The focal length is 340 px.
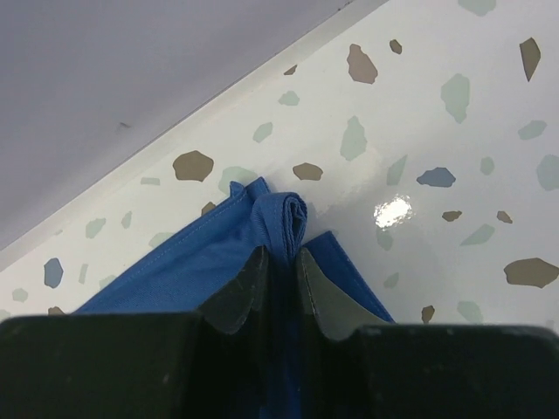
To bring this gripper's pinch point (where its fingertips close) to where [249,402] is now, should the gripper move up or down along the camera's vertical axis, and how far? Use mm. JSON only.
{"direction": "down", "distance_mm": 21}

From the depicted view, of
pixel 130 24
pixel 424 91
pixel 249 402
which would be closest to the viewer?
pixel 249 402

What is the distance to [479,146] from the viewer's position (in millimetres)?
152

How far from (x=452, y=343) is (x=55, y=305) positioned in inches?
8.14

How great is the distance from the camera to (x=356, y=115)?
161 millimetres

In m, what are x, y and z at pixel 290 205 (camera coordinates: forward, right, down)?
(0.148, 0.002, -0.004)

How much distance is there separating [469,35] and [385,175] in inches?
2.91

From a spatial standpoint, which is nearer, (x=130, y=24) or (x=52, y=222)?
(x=130, y=24)

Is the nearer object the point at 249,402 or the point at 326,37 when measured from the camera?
the point at 249,402

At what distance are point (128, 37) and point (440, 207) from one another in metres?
0.15

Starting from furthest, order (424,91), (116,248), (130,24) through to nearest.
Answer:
(116,248), (424,91), (130,24)

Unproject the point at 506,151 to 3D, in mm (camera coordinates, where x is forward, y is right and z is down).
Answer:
(150, 97, -28)

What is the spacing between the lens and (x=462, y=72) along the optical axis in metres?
0.15

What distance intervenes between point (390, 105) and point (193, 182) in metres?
0.10

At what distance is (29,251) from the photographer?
0.606ft

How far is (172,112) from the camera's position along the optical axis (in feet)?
0.56

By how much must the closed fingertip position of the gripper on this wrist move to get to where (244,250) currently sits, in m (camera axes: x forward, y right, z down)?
(0.010, -0.018, -0.001)

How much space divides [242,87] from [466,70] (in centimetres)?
10.5

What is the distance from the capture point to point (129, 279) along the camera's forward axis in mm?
171

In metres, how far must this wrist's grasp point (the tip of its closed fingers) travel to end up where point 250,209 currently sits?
0.03

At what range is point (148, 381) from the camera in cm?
3.0

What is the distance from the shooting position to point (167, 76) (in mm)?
154

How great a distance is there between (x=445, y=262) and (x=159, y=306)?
0.14 m

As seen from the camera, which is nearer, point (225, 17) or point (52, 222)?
point (225, 17)

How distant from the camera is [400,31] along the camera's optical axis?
6.27 inches

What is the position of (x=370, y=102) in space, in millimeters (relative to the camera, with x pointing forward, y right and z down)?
(160, 39, -52)

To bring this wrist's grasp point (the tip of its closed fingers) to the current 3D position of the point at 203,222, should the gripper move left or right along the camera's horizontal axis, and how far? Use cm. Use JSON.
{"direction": "left", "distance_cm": 3.8}
